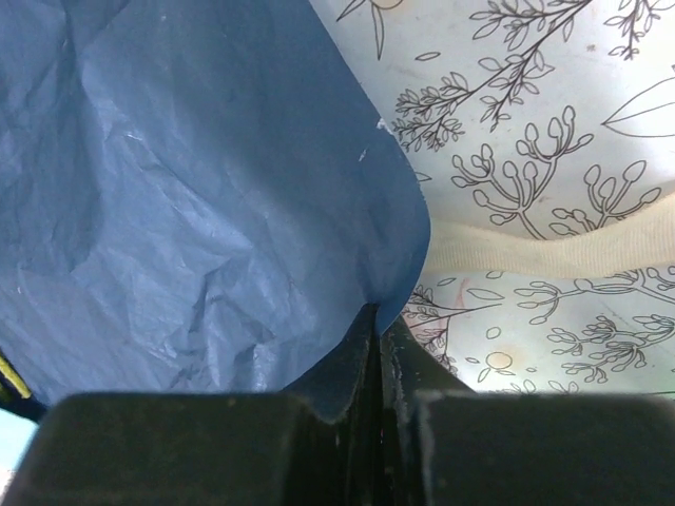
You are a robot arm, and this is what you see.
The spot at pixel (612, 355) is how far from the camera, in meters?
I'd say 0.141m.
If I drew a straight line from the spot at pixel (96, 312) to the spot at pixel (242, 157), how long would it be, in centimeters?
About 10.6cm.
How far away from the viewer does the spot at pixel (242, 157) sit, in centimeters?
13.5cm from the camera.
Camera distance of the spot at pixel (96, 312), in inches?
Around 7.7in.
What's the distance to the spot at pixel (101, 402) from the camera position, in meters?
The spot at pixel (101, 402) sits about 0.035m away.
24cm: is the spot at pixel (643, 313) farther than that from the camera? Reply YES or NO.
NO
